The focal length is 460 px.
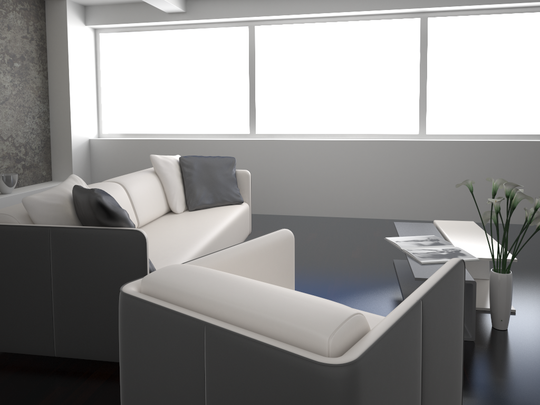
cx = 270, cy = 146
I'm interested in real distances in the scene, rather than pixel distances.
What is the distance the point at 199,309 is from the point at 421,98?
14.7 ft

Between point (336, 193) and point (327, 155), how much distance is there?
0.44 meters

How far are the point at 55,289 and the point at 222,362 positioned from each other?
4.42 ft

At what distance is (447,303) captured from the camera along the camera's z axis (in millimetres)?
1435

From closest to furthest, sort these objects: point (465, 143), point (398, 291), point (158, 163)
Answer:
point (398, 291)
point (158, 163)
point (465, 143)

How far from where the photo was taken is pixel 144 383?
49.7 inches

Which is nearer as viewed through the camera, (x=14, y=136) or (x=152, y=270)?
(x=152, y=270)

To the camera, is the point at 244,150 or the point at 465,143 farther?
the point at 244,150

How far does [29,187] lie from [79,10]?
7.20ft

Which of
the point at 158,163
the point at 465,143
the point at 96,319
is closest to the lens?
the point at 96,319

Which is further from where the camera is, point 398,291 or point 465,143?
point 465,143

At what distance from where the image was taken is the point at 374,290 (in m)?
3.04

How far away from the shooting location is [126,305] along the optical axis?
50.9 inches

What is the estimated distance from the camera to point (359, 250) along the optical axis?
3.95 m

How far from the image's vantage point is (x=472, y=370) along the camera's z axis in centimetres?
209

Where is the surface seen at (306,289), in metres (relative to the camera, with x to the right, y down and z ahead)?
(0.24, 0.95, 3.07)

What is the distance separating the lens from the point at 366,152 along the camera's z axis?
5109 mm

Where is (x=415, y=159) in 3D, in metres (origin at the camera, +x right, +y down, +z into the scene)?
(1.57, 0.14, 5.01)

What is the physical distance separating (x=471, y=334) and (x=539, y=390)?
45 cm

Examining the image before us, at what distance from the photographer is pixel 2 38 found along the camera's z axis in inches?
188

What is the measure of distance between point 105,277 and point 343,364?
144cm

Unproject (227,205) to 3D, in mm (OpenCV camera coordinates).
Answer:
(-367, 505, 3963)

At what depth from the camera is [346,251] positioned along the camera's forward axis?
3.92 meters
